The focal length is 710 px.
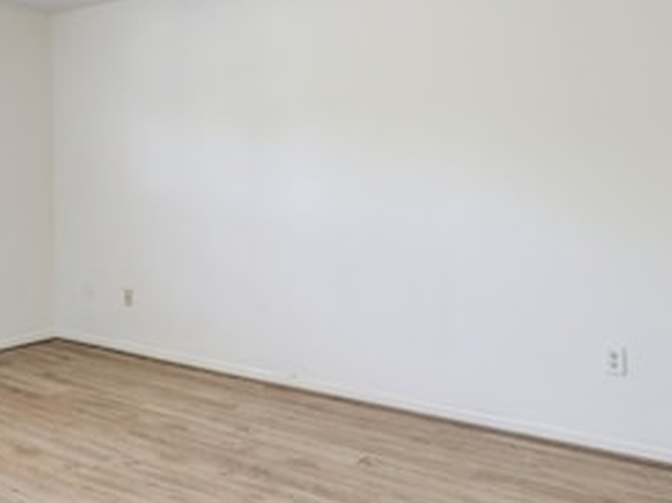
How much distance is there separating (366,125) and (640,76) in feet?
4.20

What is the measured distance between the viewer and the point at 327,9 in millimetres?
4149

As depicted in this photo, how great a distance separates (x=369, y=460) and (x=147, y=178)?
2.53m

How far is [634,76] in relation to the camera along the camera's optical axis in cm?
352

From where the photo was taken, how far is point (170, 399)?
158 inches

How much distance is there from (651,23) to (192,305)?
2.95m

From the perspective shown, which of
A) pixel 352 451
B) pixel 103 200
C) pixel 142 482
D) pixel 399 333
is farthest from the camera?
pixel 103 200

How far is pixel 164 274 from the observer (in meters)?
4.82

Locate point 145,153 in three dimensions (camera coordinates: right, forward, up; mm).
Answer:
(-1374, 4837, 695)

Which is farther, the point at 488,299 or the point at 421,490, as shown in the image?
the point at 488,299

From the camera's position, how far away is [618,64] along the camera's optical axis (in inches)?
139

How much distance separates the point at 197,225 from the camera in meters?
4.67

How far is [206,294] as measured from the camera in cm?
467

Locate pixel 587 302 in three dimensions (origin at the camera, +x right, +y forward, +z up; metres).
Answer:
(1.08, 3.69, -0.22)

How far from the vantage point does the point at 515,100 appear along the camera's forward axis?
375cm

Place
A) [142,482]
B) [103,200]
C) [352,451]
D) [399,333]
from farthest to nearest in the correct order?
[103,200] → [399,333] → [352,451] → [142,482]

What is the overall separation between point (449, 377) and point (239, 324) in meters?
1.33

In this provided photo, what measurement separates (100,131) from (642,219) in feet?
11.3

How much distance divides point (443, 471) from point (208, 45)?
288 centimetres

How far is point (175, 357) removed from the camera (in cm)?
480

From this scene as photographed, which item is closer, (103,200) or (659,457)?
(659,457)

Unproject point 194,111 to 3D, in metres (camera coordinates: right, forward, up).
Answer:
(-0.97, 4.61, 0.93)

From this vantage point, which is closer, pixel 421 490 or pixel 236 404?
pixel 421 490
